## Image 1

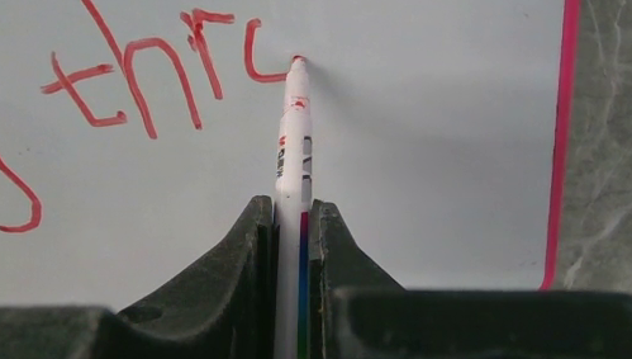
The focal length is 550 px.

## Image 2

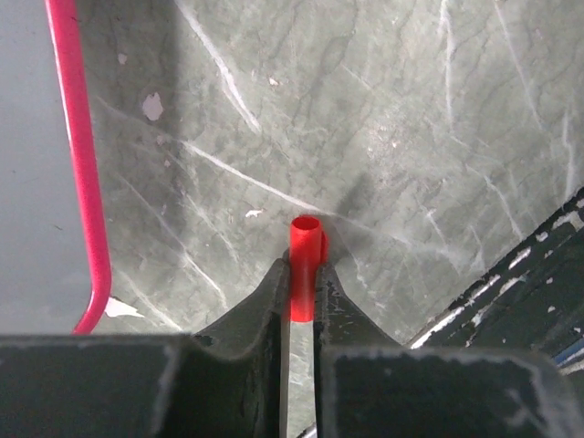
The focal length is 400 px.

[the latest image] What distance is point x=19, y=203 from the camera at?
14.4 centimeters
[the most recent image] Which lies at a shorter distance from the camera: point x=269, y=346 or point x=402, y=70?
Point x=269, y=346
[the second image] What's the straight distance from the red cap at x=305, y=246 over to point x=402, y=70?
6.3 centimeters
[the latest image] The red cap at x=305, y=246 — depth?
13.4 centimeters
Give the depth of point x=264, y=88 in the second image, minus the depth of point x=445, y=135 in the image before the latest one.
-10.1 centimeters
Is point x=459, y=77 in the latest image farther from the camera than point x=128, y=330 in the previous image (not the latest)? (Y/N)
Y
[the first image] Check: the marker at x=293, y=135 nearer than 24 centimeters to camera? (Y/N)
Y
